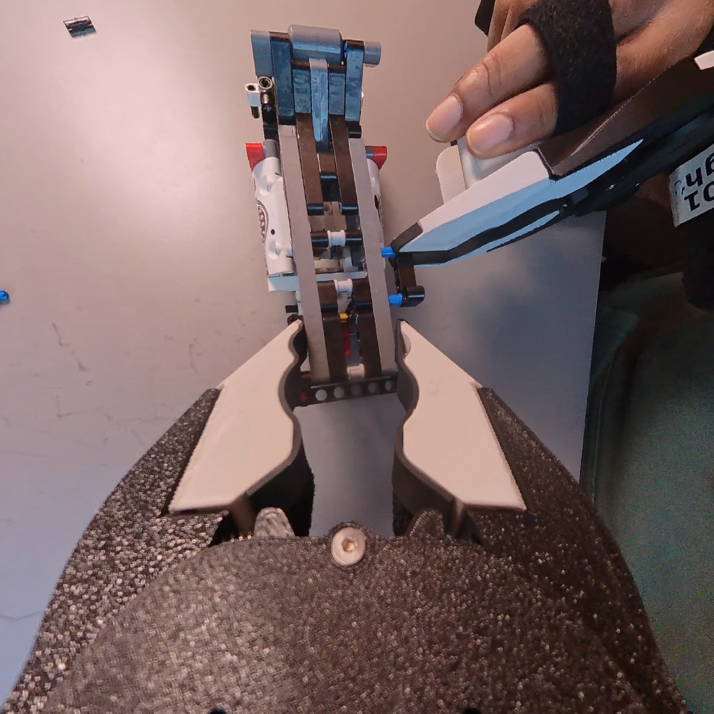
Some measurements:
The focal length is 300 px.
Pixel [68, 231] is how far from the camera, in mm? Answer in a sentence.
By my estimate, pixel [68, 231] is 179 millimetres from the camera.
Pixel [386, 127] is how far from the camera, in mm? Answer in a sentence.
By my estimate, pixel [386, 127] is 241 millimetres from the camera.
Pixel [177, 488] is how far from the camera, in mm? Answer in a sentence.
By my estimate, pixel [177, 488] is 65 millimetres from the camera.
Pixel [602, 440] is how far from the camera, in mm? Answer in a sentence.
By my estimate, pixel [602, 440] is 213 millimetres from the camera.
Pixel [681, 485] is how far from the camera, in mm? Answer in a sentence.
By my estimate, pixel [681, 485] is 172 millimetres from the camera.
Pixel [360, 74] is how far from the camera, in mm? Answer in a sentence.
By my estimate, pixel [360, 74] is 140 millimetres from the camera.
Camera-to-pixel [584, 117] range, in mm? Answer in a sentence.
The photo places pixel [584, 117] at a depth of 115 millimetres.
